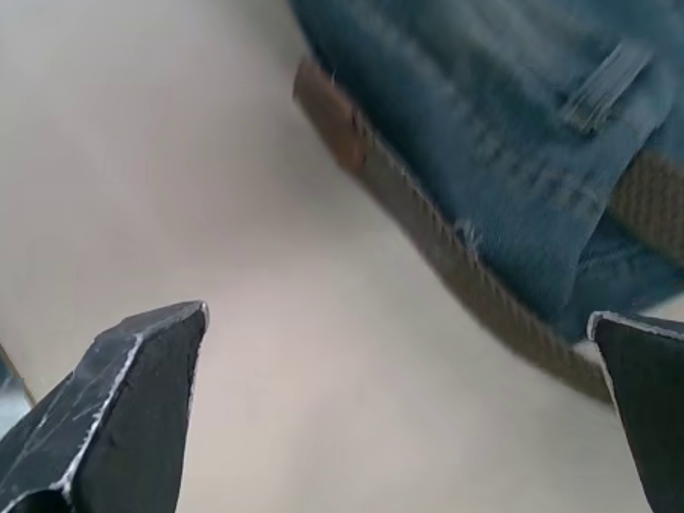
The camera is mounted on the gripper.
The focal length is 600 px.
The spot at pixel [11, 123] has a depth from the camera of 19.9 centimeters.
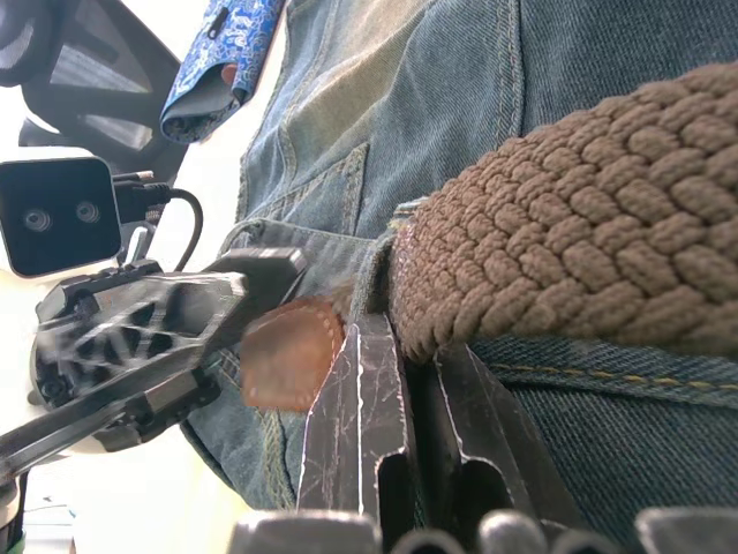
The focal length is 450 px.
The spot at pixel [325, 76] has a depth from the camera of 27.6 centimeters.
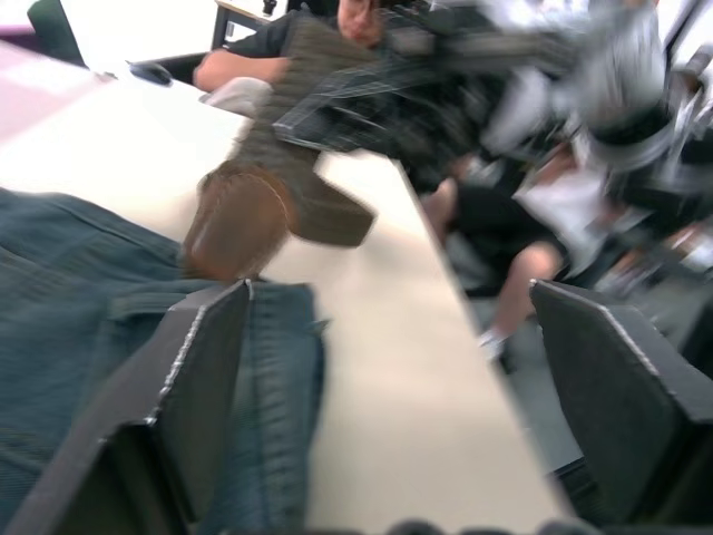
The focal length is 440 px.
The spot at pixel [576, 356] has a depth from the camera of 8.2 centimeters.
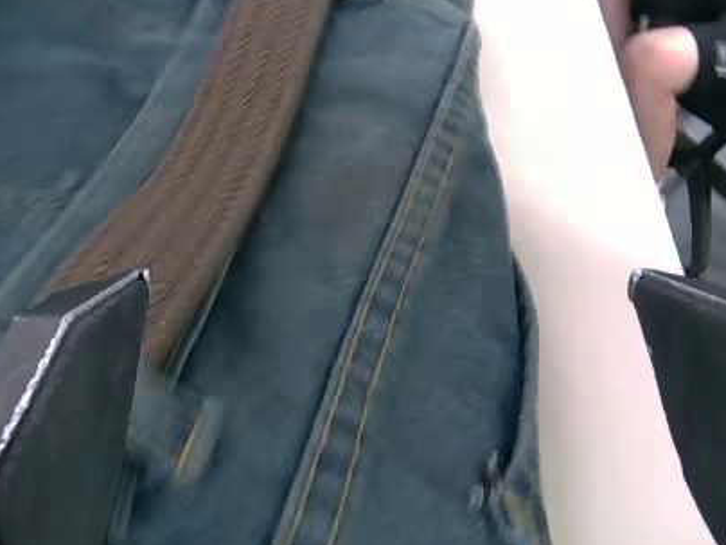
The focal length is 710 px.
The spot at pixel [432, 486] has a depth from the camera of 14.2 centimeters.
